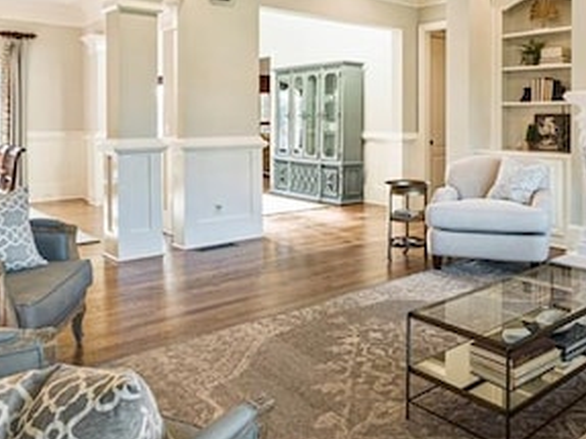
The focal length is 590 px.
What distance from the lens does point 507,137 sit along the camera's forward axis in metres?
5.73

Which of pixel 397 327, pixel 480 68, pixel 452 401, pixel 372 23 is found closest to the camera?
pixel 452 401

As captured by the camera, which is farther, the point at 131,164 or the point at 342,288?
the point at 131,164

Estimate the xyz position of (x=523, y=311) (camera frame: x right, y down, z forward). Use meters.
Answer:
(1.01, 0.41, 2.50)

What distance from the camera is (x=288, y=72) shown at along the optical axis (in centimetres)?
948

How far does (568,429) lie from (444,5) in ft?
19.9

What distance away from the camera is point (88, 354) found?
11.4ft

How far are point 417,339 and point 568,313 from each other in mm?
991

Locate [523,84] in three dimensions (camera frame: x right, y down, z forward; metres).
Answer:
(2.32, -1.36, 5.58)

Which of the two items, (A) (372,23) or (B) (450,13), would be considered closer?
(B) (450,13)

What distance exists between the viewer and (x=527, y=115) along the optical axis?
5594 mm

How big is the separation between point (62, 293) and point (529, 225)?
300cm

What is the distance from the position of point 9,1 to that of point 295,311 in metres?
7.28

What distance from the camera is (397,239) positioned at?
17.8 ft

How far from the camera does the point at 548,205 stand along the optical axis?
4.36 m

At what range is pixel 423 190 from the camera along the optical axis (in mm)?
5445

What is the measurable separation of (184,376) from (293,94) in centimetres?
697

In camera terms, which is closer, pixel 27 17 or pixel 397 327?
pixel 397 327

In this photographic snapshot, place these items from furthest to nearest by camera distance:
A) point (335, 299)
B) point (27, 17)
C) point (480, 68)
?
point (27, 17) > point (480, 68) > point (335, 299)

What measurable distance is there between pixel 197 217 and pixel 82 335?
8.04 feet

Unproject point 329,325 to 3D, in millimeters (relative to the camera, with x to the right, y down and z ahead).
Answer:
(239, 618, 3592)

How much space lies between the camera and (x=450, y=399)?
8.35ft

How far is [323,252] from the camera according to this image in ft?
18.3
